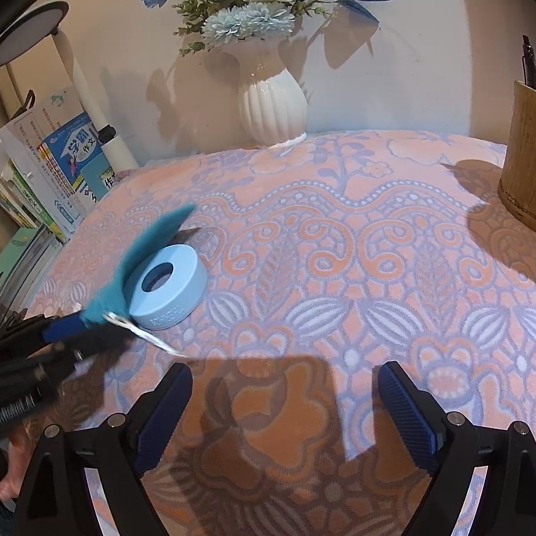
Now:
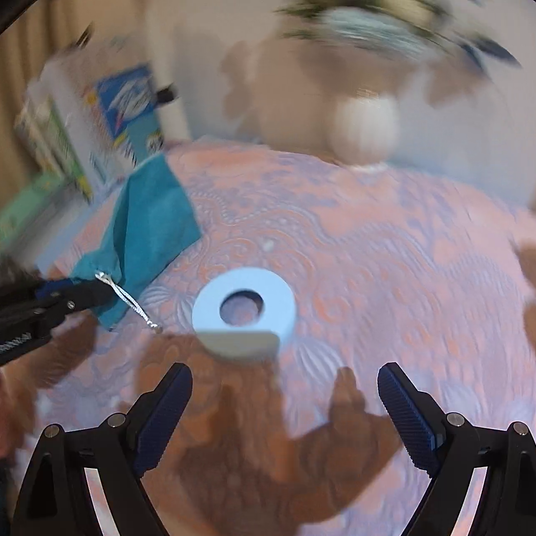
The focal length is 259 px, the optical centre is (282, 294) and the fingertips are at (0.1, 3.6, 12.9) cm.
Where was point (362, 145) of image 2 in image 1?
[271, 123]
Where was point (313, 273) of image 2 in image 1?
[225, 239]
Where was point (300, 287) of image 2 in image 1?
[212, 253]
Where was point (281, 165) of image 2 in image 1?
[208, 165]
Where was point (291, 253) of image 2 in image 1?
[208, 229]
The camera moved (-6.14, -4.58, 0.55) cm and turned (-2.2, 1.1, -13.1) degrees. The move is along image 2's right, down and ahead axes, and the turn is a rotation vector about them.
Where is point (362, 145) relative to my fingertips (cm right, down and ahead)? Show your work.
Match in image 1: (271, 123)
Lens distortion: too large to triangulate
Estimated depth ≈ 25.2 cm
Right of the camera ≈ 9.2 cm
Down from the camera ≈ -17.3 cm
From the fingertips = (right, down, depth) - fingertips = (9.2, -17.3, 25.2) - (0.1, 3.6, 12.9) = (9.1, -20.9, 12.3) cm
If I closed now, would that point be between the fingertips? no
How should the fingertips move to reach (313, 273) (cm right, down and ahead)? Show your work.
Match in image 1: (225, 239)
Lens distortion: small
With the camera's turn undone = (225, 239) rotated by (2.2, -1.1, 13.1) degrees = (235, 216)
Parallax in x = 235 - 313 = -78 px
Pixels from centre = 235 - 282 = -47 px
Depth = (focal length · move right - pixels from centre · move ahead) / parallax = (259 · (-6.14) - (-47) · 0.55) / (-78) = (-1590.26 - (-25.85)) / (-78) = -1564.41 / (-78) = 20.1 cm
Right of the camera = (x - centre x) · depth / focal length = (313 - 282) · 20.1 / 259 = 2.4 cm
Down from the camera = (y - centre y) · depth / focal length = (273 - 294) · 20.1 / 259 = -1.6 cm
From the fingertips = (right, down, depth) - fingertips = (2.4, -1.6, 20.1) - (0.1, 3.6, 12.9) = (2.3, -5.2, 7.2) cm
If I closed now, would that point be between the fingertips? no
